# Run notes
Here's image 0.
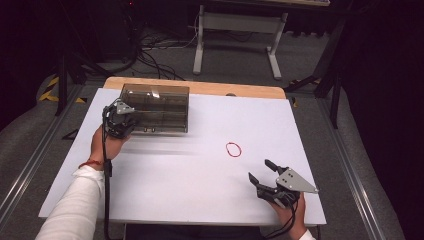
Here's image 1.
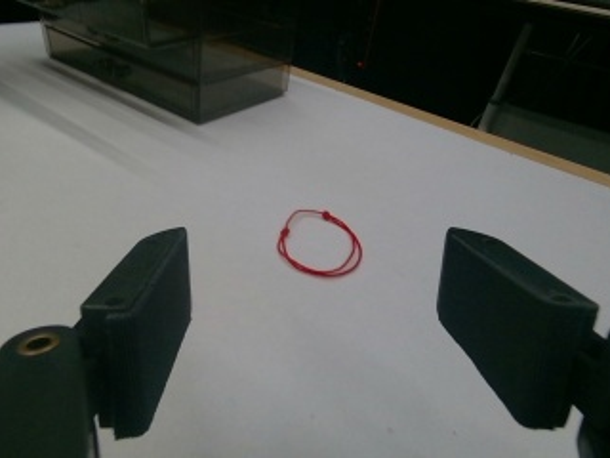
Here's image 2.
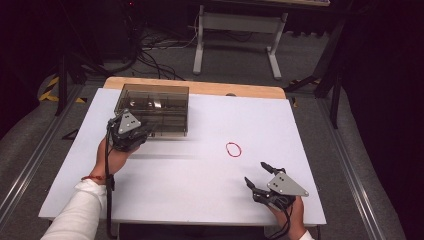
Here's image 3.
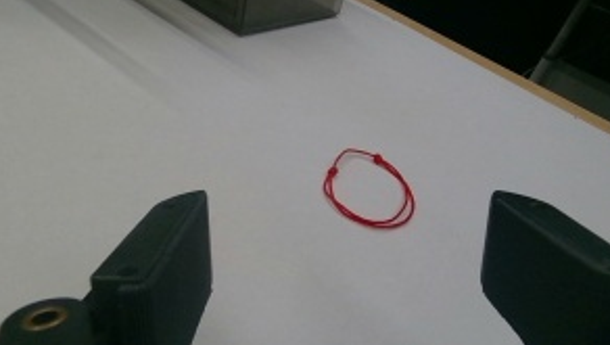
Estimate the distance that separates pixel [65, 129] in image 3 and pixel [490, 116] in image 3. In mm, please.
294
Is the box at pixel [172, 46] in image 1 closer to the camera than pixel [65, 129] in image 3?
No.
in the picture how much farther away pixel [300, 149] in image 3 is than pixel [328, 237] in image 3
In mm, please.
49
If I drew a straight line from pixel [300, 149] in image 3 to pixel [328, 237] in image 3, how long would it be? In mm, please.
66
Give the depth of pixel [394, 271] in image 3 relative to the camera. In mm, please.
199
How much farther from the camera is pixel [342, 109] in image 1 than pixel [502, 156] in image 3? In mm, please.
130
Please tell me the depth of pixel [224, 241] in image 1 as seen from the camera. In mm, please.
234
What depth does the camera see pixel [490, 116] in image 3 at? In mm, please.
356
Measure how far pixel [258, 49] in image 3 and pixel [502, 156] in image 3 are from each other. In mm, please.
191
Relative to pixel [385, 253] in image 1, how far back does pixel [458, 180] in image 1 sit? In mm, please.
97
